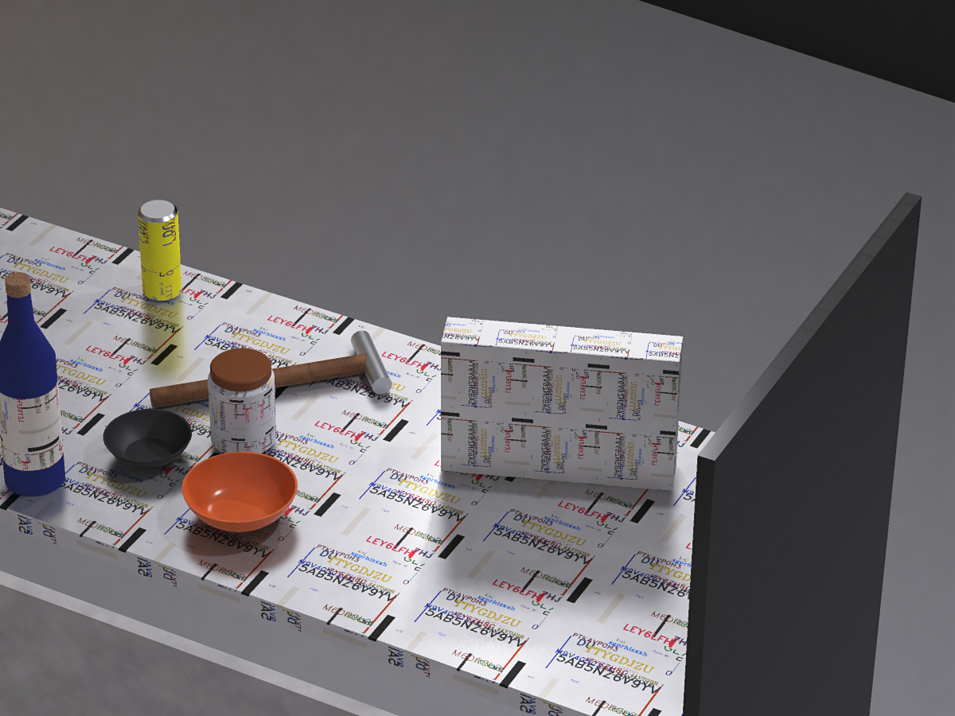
distance from camera to the spot at <651, 7> (m) = 7.0
the hammer at <296, 374> depth estimate (m) = 4.3
measured depth of the bowl at <147, 437> (m) = 4.2
depth reading for the box at <560, 403> (m) = 4.1
depth at the spot at <516, 341> (m) = 4.1
depth of the spot at <80, 489> (m) = 4.1
the spot at <254, 462> distance from lens (m) = 4.1
